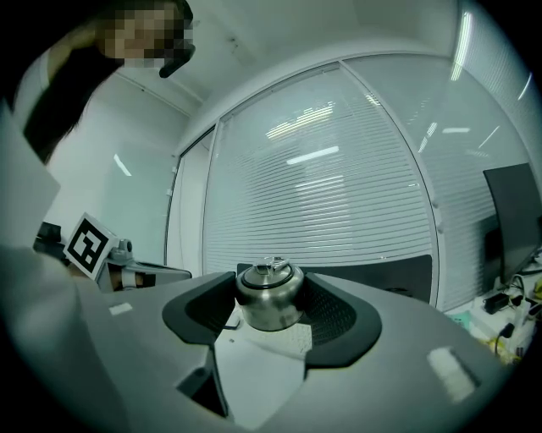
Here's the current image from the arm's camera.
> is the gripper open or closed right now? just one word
closed
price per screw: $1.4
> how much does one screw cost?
one screw costs $1.4.
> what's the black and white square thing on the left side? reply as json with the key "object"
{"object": "fiducial marker"}
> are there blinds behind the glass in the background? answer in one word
yes
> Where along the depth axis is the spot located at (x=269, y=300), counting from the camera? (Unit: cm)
I'd estimate 6.9 cm.
